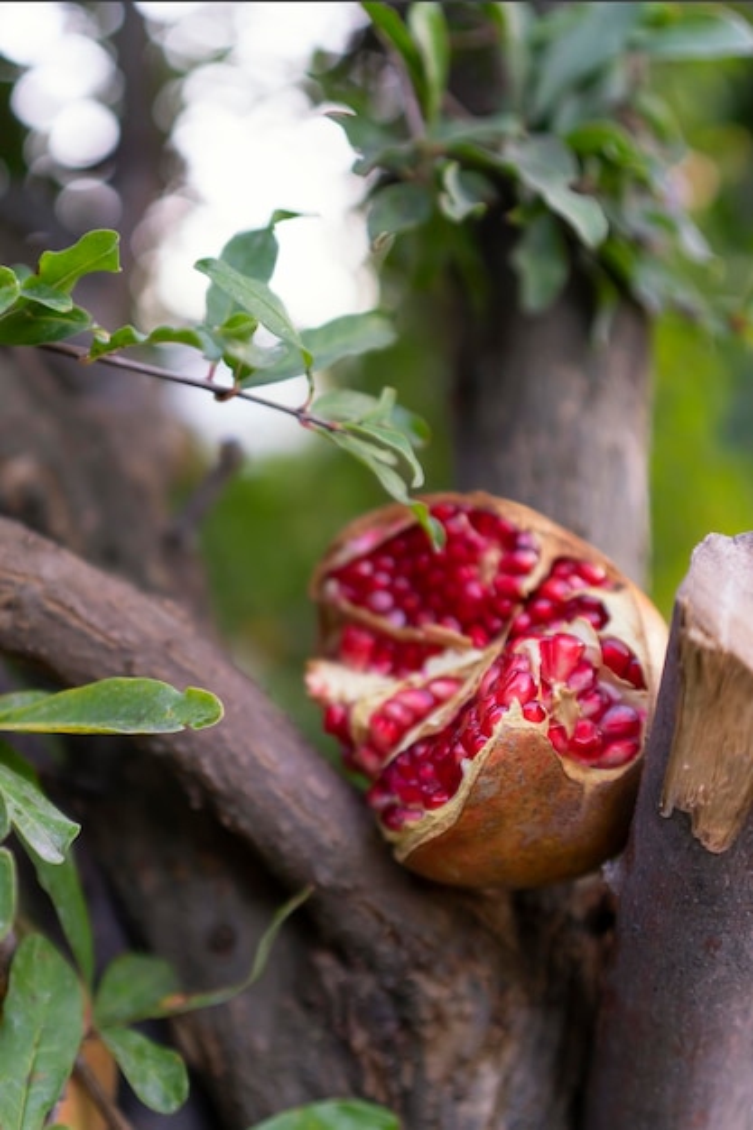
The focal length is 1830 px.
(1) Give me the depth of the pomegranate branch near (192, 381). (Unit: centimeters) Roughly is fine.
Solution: It's 36 centimeters away.
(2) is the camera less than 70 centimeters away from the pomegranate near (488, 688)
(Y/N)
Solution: Y
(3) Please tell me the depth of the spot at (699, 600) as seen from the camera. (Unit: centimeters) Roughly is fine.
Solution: It's roughly 32 centimeters from the lens.
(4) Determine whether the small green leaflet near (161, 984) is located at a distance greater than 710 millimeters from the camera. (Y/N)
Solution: N
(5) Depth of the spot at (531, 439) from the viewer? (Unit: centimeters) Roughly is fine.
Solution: It's about 50 centimeters away.
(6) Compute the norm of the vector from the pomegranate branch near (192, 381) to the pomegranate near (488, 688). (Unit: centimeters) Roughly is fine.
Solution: approx 9 centimeters
